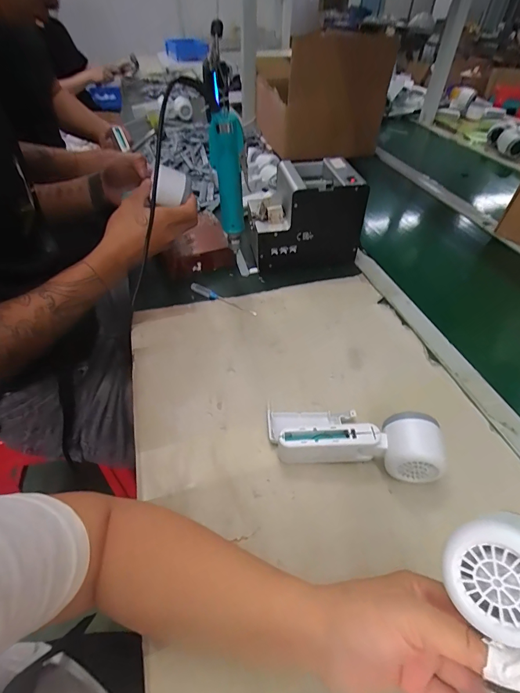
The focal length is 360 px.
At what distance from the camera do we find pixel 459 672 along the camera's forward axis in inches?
8.75

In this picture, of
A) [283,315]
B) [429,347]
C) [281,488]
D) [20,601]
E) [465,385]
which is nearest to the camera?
[20,601]

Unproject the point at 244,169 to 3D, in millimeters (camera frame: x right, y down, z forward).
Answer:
(-22, -248, 503)

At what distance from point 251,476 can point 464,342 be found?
853 mm

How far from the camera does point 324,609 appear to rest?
217 mm

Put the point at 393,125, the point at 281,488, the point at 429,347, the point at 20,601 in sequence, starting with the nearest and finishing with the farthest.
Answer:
the point at 20,601, the point at 281,488, the point at 429,347, the point at 393,125

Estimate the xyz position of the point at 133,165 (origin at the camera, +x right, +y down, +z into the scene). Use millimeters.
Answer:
(-206, -296, 585)

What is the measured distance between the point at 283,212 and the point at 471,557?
1.780 feet

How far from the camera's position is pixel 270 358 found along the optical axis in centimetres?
49.7

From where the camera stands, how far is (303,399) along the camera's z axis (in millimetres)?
452

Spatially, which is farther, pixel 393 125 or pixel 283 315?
pixel 393 125

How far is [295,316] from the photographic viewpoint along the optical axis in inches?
22.25

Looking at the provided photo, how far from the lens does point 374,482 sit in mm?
379

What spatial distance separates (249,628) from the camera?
0.224m

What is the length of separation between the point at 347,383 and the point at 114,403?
39.7 centimetres

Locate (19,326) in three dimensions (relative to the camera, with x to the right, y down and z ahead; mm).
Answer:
(-273, -23, 407)

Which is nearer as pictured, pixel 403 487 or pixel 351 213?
pixel 403 487

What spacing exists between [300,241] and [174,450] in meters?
0.401

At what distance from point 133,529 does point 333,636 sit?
0.533 feet

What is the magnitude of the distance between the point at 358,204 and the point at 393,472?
0.423m

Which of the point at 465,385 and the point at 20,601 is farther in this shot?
the point at 465,385

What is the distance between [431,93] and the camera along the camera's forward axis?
49.34 inches

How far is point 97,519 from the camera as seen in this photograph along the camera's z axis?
281 mm
